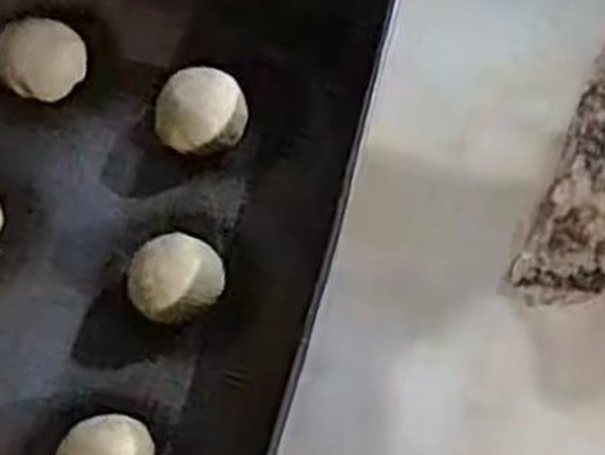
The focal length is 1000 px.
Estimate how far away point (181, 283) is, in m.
0.532
